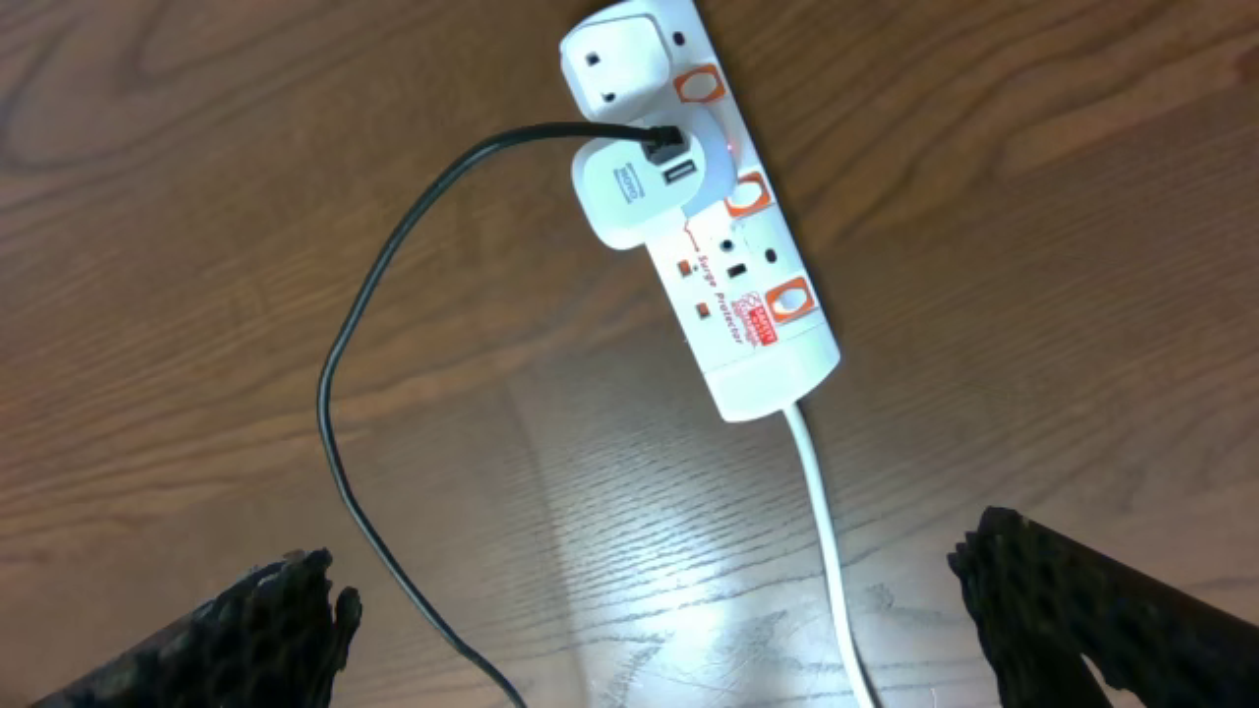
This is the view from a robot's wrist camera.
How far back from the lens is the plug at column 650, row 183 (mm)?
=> Estimated at 274 millimeters.
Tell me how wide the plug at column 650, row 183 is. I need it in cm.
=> It measures about 4.0 centimeters.
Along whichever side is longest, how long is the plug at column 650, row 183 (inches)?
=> I'd say 2.7 inches.
